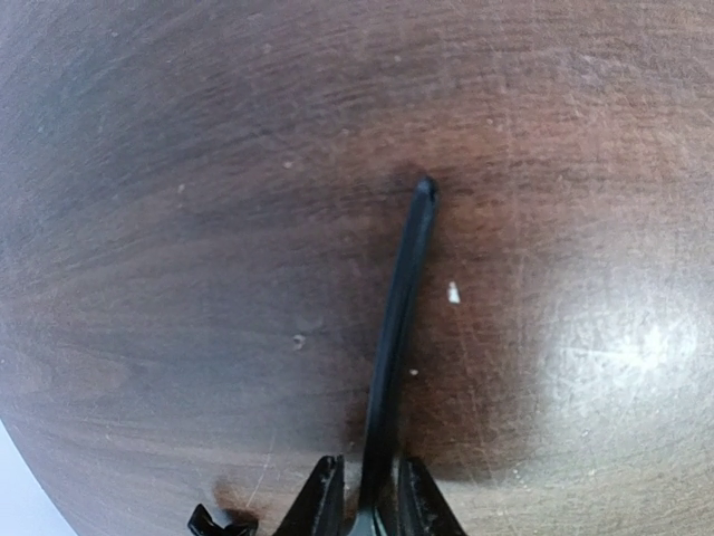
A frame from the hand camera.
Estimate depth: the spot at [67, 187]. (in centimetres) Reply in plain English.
The spot at [67, 187] lies at roughly 9.9 centimetres from the camera.
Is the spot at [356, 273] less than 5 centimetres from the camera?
no
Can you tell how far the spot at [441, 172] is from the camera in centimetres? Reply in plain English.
From where the picture was taken, the spot at [441, 172] is about 7.2 centimetres away.
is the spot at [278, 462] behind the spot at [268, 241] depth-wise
yes
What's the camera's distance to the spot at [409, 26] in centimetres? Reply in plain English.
The camera depth at the spot at [409, 26] is 6.4 centimetres.
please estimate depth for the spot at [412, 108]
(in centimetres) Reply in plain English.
The spot at [412, 108] appears at a camera distance of 7.0 centimetres.
